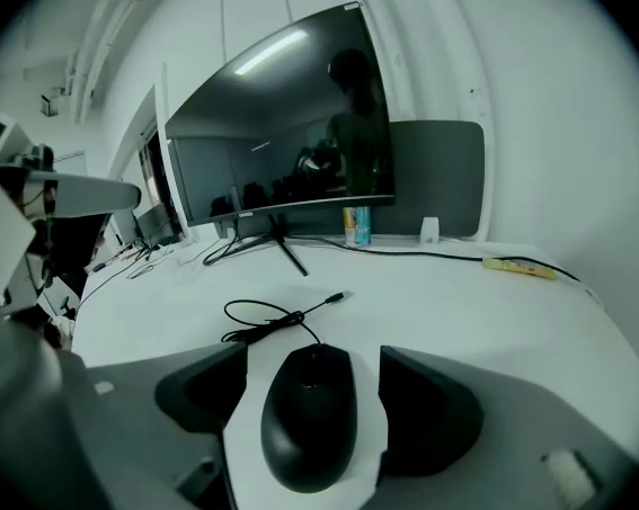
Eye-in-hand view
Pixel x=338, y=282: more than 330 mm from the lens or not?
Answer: no
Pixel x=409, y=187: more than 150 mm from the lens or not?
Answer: yes
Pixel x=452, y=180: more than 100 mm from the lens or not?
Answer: yes
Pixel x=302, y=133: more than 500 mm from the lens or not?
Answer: no
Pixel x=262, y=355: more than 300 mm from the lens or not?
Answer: no
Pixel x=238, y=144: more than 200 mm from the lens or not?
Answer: yes
